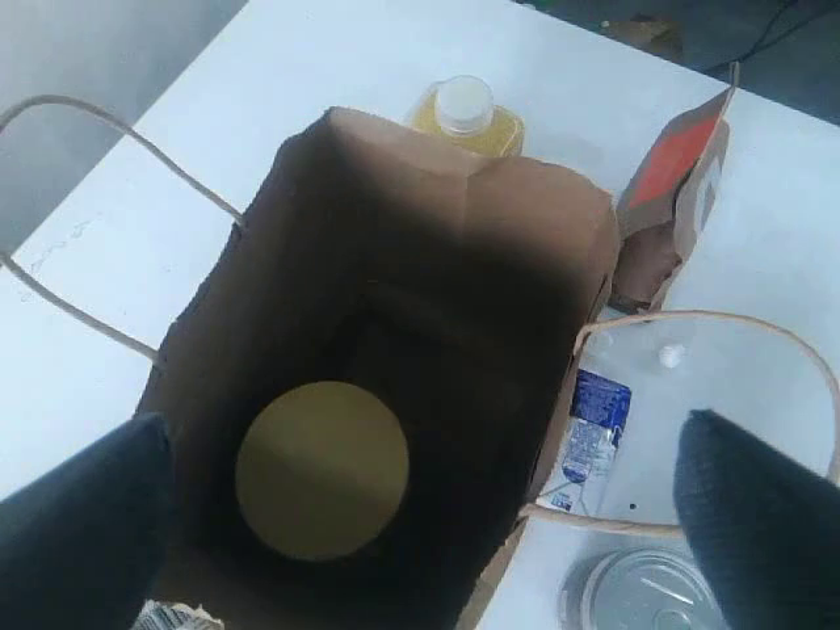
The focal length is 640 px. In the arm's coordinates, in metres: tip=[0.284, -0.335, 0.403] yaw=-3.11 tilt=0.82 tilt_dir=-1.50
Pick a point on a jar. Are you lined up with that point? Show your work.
Jar: pixel (323, 470)
Where the gripper would land, going straight down: (440, 572)
Gap right in the picture ≈ -0.060 m
Gap up in the picture ≈ 0.040 m
Picture right, in the arm's axes = (cos(yaw), sin(yaw)) = (cos(-3.11), sin(-3.11)) = (-1.000, -0.032)
Picture up, in the arm's axes = (-sin(yaw), cos(yaw)) = (0.032, -1.000)
Move = gap right × picture right + gap up × picture up = -0.060 × (-1.000, -0.032) + 0.040 × (0.032, -1.000) = (0.061, -0.038) m
Target = tip + move = (0.284, -0.335) + (0.061, -0.038) = (0.345, -0.373) m
Length of the move = √(0.061² + (-0.038)²) = 0.072 m
Lined up (within 0.02 m)? 0.072 ≥ 0.02, so no
